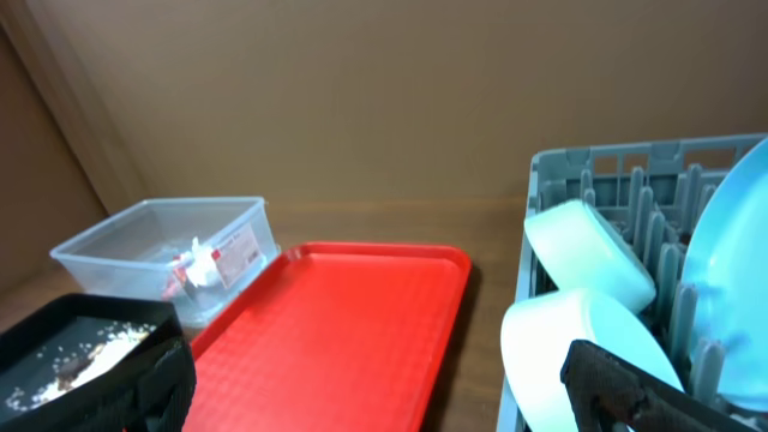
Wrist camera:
The left/right displacement of the pale blue plate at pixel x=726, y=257 relative to the tool tip is 26.8 cm to the right.
The pale blue plate sits 29.9 cm from the camera.
